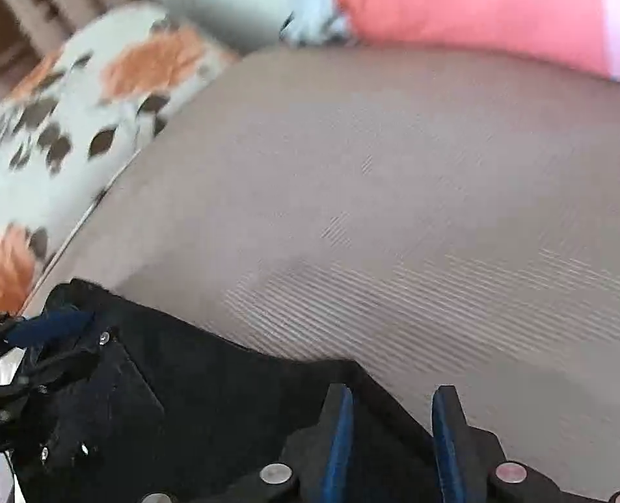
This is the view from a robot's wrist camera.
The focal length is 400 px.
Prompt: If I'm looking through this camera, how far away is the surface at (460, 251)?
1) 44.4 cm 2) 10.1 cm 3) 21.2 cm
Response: 3

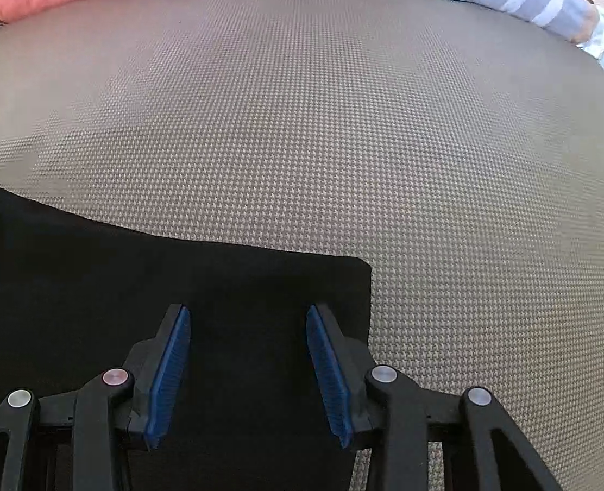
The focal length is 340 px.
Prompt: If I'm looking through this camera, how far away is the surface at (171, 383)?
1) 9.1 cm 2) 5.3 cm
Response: 1

